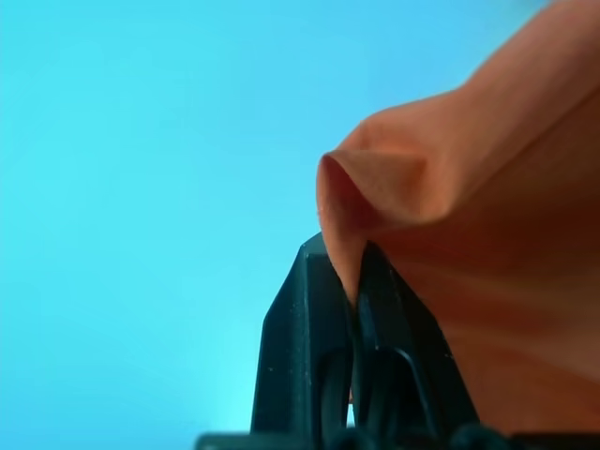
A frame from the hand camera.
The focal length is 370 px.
### How far does the camera sit from the spot at pixel 363,191 (centimetres)? Tell me briefly.
Roughly 7.1 cm from the viewpoint.

### Tell me the distance from the viewpoint to the spot at pixel 260,382. Measure in centimetres. Tell me briefly.
Close to 5.8 cm.

### Where along the depth axis is the spot at pixel 387,324, counting from the camera (centimetres)? Tell me briefly.
6.3 cm from the camera.

### Estimate the camera's range to the spot at pixel 377,376. Measure in centimetres. Tell me briefly.
Looks like 6.3 cm.

### Depth reading at the spot at pixel 373,382 (centimetres)? Tell me briefly.
Estimated at 6.4 cm.

### What's the depth to the spot at pixel 344,228 (centimetres)? Tell me briefly.
Around 7.3 cm.

